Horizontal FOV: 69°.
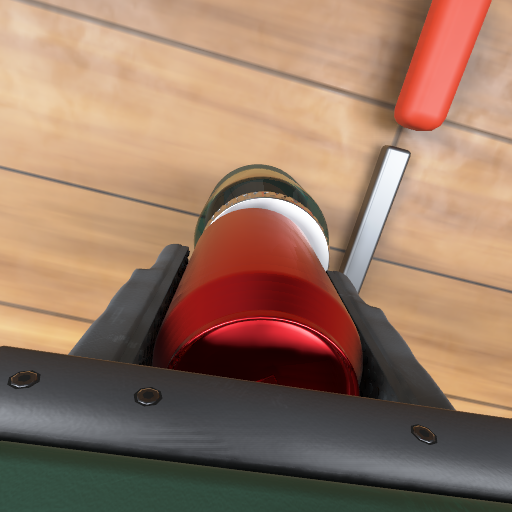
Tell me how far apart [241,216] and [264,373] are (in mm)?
90

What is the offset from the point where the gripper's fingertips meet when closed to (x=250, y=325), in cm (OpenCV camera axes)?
(-0.1, 0.6, -8.8)

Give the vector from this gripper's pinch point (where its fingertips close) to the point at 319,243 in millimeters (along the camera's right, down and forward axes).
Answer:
(37, -19, 28)

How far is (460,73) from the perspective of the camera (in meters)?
0.27

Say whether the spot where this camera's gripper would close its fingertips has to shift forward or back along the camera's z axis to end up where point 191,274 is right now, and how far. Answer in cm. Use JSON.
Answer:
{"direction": "back", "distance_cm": 5.7}

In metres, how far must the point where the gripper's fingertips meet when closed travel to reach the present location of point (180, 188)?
0.17

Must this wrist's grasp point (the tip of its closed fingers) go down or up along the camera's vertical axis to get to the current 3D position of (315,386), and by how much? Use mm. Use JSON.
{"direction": "down", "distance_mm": 24}

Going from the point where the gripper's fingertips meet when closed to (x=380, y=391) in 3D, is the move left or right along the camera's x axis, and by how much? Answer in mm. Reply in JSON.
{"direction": "right", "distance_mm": 36}

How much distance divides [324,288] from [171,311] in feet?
0.15

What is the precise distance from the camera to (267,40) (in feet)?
0.97

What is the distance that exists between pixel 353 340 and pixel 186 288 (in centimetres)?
5.3

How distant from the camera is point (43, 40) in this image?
0.29m

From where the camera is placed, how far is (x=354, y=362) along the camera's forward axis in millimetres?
106

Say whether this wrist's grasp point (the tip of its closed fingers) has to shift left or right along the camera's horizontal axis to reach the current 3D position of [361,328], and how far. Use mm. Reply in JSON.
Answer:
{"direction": "right", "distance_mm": 38}

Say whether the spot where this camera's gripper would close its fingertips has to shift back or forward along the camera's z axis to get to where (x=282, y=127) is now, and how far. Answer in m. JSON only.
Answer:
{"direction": "forward", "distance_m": 0.131}

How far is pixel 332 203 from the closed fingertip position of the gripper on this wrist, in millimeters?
178

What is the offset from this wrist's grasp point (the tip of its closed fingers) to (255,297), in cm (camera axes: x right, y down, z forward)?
(0.1, -0.1, -8.5)

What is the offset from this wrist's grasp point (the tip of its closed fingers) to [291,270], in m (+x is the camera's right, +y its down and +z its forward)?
(0.012, -0.008, -0.073)

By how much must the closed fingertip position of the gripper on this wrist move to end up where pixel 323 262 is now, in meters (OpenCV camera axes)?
(0.040, -0.008, 0.032)

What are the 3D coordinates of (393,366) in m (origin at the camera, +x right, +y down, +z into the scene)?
(0.040, 0.032, 0.109)
